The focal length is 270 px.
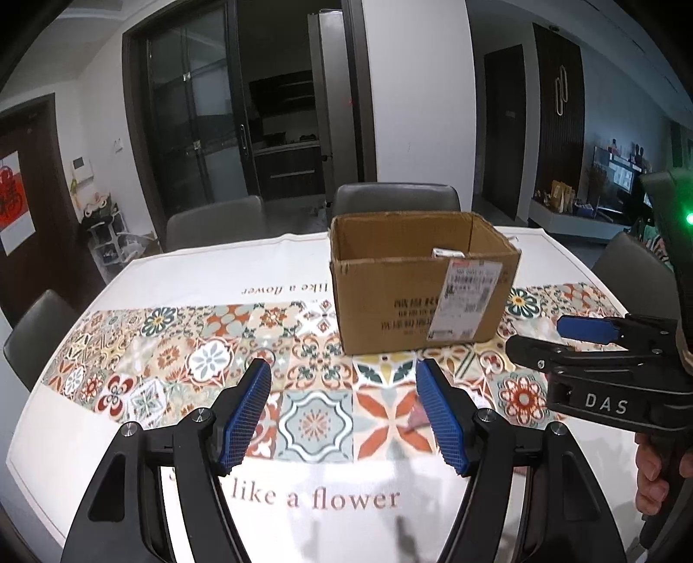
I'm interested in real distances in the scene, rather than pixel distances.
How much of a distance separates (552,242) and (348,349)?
2.271 feet

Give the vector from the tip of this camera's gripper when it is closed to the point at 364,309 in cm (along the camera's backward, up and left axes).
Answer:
(-18.1, 1.7, -2.4)

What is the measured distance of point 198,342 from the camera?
40.9cm

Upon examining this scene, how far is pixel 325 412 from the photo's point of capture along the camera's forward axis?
0.300 m

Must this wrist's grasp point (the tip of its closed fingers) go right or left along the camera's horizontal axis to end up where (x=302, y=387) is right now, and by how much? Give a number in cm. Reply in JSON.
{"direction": "left", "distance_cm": 5.4}

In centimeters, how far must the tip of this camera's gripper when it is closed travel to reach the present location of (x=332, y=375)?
22.6

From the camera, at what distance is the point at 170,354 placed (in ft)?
1.282

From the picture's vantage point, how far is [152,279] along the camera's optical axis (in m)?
0.616

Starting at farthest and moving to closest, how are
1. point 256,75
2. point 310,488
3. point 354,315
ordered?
point 256,75 → point 354,315 → point 310,488

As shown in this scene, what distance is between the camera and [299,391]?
32.6 centimetres

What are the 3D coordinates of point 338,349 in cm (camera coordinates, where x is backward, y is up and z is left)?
(-38.1, -7.9, 0.6)

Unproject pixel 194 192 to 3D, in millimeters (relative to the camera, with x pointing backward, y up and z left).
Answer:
(-1517, 700, 1017)

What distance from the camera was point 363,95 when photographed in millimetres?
1087

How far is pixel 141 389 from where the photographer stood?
323mm

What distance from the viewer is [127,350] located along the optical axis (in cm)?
39.7

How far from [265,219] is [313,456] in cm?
66.3

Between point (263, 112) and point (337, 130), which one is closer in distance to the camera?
point (337, 130)

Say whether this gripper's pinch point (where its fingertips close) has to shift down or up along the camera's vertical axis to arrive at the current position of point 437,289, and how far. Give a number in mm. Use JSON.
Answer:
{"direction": "up", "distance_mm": 40}

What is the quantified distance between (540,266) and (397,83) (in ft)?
3.808

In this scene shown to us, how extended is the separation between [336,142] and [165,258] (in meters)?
1.201

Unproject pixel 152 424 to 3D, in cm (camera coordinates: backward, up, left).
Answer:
(-27.7, -18.7, 27.5)

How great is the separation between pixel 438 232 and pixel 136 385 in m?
0.567

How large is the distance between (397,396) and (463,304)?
0.461 feet

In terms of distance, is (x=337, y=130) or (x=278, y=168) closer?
(x=337, y=130)

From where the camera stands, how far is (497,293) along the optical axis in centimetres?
29.9

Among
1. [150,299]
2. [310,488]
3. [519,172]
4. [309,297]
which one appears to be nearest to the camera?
[310,488]

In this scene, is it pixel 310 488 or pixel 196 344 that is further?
pixel 196 344
